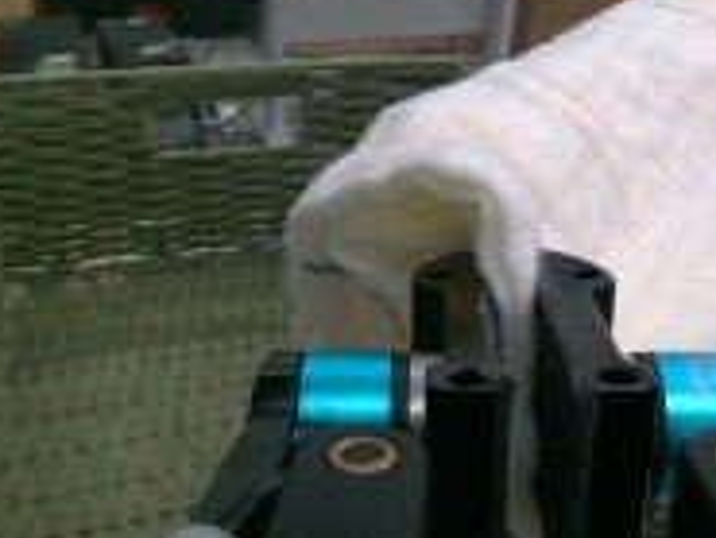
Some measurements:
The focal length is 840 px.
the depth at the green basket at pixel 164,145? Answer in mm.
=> Looks like 481 millimetres.
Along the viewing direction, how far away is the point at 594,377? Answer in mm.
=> 79 millimetres from the camera.
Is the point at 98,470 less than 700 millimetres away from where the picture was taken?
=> yes
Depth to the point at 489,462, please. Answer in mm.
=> Roughly 78 millimetres from the viewpoint.
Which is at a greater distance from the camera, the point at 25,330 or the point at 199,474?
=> I'd go with the point at 25,330.
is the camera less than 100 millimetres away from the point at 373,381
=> yes
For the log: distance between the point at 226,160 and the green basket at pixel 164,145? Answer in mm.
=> Somewhere around 36 millimetres.
